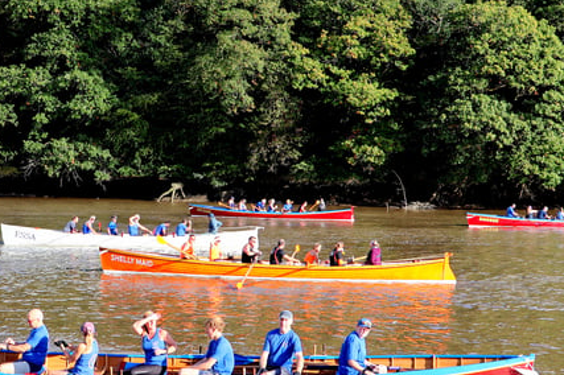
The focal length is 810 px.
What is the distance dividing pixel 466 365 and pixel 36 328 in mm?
7596

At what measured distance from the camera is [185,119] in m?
58.8

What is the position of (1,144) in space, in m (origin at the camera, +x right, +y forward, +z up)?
(-21.36, 60.67, 3.28)

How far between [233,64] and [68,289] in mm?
31772

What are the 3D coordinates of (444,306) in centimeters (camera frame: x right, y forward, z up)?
(450, 2282, -332)

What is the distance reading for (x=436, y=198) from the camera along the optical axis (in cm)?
5651

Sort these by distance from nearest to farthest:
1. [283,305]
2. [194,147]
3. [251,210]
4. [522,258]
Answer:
[283,305] < [522,258] < [251,210] < [194,147]

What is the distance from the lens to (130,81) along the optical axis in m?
59.4

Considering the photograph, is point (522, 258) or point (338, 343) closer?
point (338, 343)

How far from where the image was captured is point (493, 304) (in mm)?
23189

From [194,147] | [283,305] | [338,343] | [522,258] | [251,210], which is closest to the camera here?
[338,343]

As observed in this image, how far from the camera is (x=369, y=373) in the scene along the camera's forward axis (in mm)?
13855

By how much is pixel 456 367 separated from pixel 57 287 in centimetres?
1419

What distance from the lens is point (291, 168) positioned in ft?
187

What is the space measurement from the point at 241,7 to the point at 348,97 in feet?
33.1

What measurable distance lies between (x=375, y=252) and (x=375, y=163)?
2835 centimetres

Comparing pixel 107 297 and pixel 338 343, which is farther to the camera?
pixel 107 297

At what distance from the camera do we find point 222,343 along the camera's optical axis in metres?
14.3

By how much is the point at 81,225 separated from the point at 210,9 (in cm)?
2061

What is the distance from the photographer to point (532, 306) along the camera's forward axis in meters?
22.8

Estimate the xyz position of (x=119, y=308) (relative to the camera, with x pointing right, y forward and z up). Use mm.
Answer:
(-4364, 21565, -3247)

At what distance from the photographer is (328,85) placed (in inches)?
2161

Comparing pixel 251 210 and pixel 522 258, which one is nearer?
pixel 522 258
